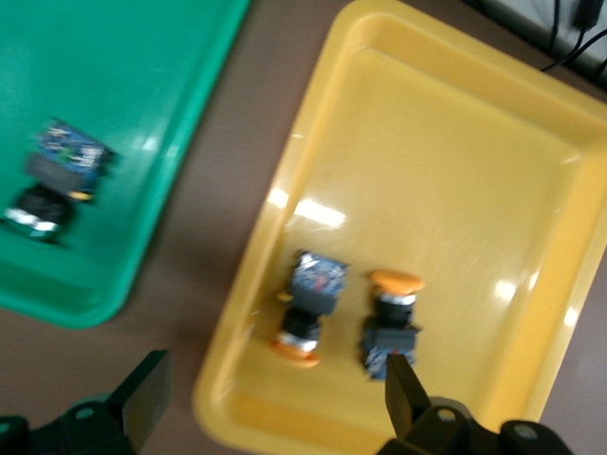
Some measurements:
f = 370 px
What is the lateral distance, with direction, from the gripper tips to the yellow-capped button at (x=393, y=282)? (in inches) Round it. 3 in right
How far away from the fingertips is the yellow tray at (x=441, y=161)? (in inches) Round it. 8 in
which direction should the robot hand go, and how much, to face the green tray at (x=123, y=70) straight on
(in inches) Round it. 5 in left / 6 in up
Looking down the gripper's axis, how far ahead of the tips is the green tray at (x=123, y=70)? (in inches) Round it. 4 in
